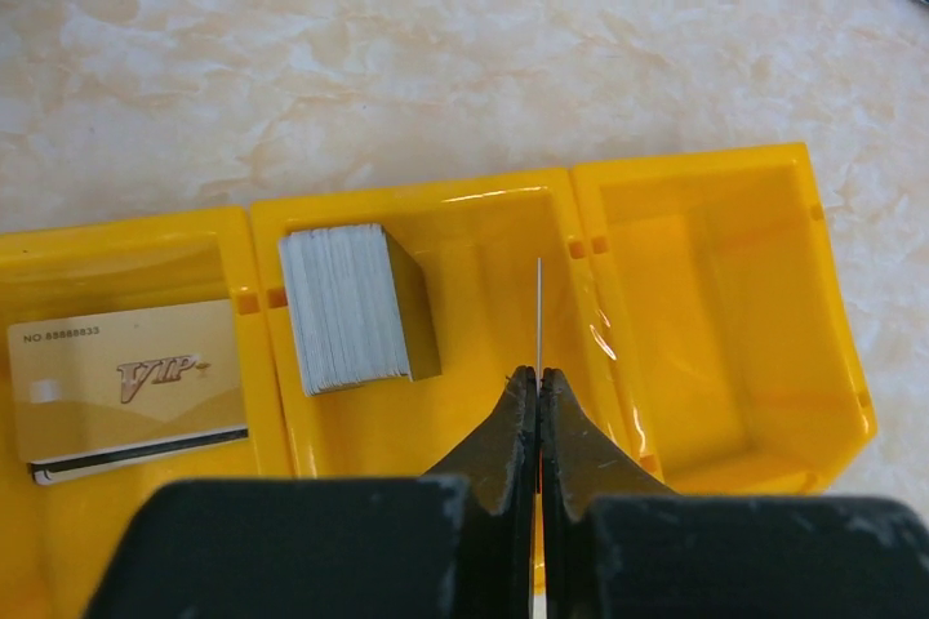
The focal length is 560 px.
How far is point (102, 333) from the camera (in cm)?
22.3
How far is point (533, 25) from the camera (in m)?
0.31
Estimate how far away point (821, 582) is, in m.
0.03
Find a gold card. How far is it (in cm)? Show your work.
Location: (123, 374)
Opposite edges: (117, 313), (133, 446)
Span in the image = √((133 - 117)² + (446 - 313)²) = 134 px
Real span ≈ 5.4 cm
Depth = focal length × real span / span in the image = 560 × 5.4 / 134 = 22.6 cm
